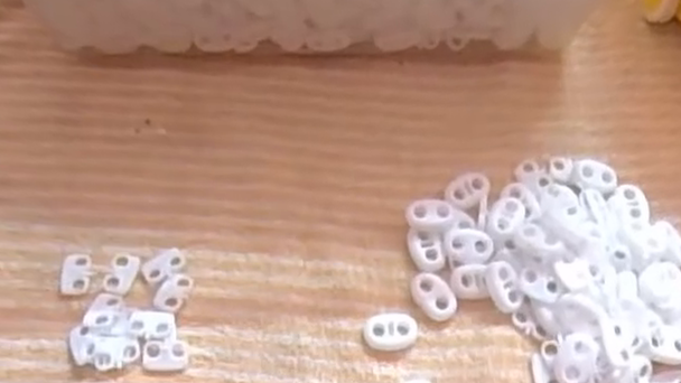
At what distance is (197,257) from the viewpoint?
1.165 ft

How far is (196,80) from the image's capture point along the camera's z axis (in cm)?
40.2

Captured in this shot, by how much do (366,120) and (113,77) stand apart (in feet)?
0.417

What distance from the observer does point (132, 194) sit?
0.369m

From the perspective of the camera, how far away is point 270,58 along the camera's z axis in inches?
16.14

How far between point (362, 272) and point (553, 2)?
15.0 centimetres

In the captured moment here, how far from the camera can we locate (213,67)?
405mm

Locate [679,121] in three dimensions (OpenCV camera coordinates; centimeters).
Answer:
(16.9, -3.5, 39.4)

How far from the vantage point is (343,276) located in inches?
13.89

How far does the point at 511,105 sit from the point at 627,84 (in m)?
0.065

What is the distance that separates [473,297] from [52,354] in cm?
17.8

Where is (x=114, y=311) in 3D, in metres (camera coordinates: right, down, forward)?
(-0.095, 0.051, 0.339)

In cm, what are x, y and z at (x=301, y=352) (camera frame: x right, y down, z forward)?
(-1.6, 6.8, 33.7)

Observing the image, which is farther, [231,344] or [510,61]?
[510,61]

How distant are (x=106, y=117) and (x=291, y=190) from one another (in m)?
0.098

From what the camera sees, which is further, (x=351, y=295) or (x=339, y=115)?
(x=339, y=115)

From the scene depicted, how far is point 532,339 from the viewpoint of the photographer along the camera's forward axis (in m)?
0.339

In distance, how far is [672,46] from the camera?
41.8 centimetres

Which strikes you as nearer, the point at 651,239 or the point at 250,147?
the point at 651,239

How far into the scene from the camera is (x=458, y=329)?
343 mm

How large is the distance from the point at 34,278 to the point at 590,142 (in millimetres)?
265
